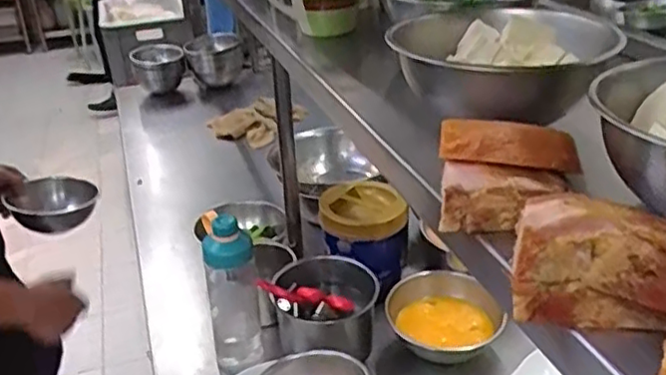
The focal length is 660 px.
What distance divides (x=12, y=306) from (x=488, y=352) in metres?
0.72

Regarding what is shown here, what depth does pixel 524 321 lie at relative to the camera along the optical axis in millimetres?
325

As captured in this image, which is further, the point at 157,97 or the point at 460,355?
the point at 157,97

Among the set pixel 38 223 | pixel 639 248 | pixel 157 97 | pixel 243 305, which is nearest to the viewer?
pixel 639 248

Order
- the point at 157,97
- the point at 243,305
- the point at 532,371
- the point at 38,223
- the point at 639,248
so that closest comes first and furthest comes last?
1. the point at 639,248
2. the point at 532,371
3. the point at 243,305
4. the point at 38,223
5. the point at 157,97

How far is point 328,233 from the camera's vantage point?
3.571 feet

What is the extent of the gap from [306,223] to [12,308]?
1.650ft

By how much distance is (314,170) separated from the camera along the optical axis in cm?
139.8

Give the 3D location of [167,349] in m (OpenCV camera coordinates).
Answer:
(-0.257, 0.252, 1.030)

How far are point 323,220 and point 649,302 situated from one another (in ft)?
2.73

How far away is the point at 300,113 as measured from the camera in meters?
1.80

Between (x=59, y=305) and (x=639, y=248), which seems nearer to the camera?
(x=639, y=248)

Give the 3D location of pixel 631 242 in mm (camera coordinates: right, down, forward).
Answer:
(132, 25, 293)

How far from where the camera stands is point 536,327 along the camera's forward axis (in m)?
0.32

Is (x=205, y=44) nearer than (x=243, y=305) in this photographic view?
No

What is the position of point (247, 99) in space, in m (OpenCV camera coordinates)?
(-0.311, -0.322, 2.411)

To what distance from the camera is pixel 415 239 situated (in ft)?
4.18

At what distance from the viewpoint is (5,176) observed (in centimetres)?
135.5

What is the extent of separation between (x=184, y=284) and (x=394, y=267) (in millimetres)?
408

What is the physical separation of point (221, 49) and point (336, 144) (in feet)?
3.19

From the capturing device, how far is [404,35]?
1.708 ft

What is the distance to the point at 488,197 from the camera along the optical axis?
39.0cm

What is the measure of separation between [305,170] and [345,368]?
599 millimetres
